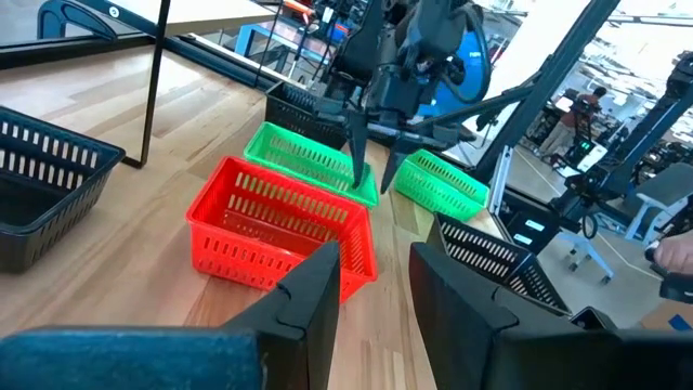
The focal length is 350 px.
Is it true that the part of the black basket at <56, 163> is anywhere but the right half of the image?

Yes.

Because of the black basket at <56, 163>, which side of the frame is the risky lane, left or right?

Left.

